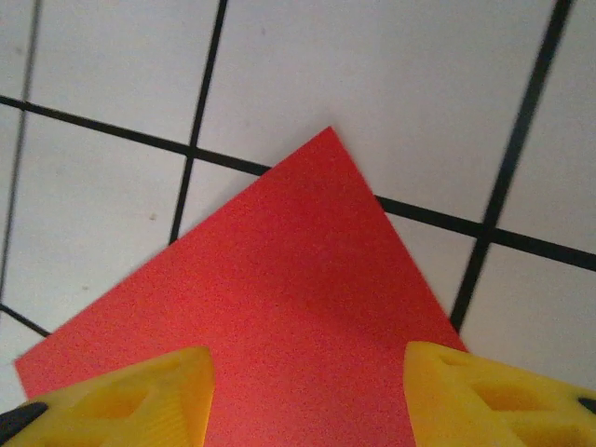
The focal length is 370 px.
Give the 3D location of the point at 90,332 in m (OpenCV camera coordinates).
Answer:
(-0.090, 0.046, 0.159)

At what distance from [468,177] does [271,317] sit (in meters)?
0.074

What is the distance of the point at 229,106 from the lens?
0.126m

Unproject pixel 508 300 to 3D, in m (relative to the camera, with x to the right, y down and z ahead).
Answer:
(0.055, 0.019, 0.095)

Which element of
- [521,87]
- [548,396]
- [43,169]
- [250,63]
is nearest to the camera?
[548,396]

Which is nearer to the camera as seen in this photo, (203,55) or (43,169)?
(203,55)

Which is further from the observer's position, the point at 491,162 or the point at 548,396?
the point at 491,162

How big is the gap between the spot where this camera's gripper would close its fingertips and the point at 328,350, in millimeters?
24

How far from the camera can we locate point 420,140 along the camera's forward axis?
102 mm

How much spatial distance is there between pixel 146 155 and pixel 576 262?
0.465ft

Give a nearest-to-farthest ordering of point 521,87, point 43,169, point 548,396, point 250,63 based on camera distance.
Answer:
point 548,396
point 521,87
point 250,63
point 43,169

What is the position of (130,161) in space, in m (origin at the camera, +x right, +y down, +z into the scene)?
(-0.066, -0.026, 0.145)

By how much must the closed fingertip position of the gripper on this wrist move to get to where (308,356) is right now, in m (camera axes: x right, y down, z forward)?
(0.001, 0.007, 0.025)

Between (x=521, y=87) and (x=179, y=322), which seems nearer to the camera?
(x=521, y=87)

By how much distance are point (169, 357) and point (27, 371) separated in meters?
0.146

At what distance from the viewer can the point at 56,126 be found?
16.1 centimetres

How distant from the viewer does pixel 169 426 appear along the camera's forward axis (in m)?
0.067

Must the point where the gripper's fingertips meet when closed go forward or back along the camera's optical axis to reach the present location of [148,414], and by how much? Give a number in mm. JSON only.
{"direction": "back", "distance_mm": 32}

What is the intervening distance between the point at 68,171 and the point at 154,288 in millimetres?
68

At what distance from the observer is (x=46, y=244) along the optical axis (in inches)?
6.62

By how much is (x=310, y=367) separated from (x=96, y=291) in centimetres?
10.0

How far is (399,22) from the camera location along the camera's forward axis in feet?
0.337

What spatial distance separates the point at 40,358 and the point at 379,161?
0.181 meters

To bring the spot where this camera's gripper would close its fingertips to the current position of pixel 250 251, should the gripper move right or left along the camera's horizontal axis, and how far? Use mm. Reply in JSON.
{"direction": "left", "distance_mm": 18}

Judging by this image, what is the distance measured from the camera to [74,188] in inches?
6.23

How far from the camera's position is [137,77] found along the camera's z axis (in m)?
0.142

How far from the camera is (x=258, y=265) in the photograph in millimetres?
124
